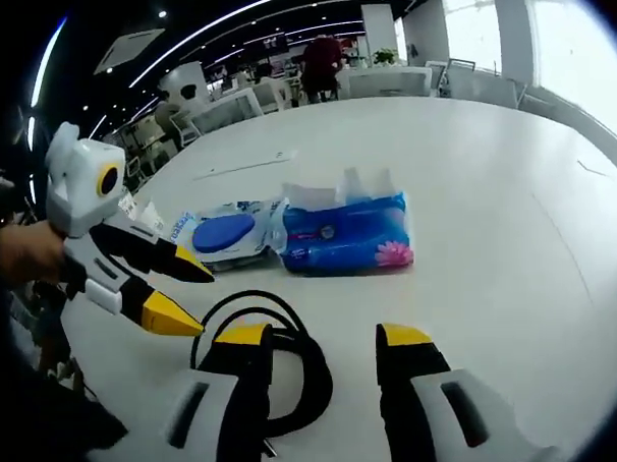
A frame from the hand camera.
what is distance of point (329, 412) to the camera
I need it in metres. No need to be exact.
About 0.13 metres from the camera.
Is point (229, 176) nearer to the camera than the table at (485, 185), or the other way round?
Closer: the table at (485, 185)
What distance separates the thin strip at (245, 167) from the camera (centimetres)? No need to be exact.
The depth is 50 centimetres.
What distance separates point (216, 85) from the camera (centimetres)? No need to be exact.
I'd say 304 centimetres.
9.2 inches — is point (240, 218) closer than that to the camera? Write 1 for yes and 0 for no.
0
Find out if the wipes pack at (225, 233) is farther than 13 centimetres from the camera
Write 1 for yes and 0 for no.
1
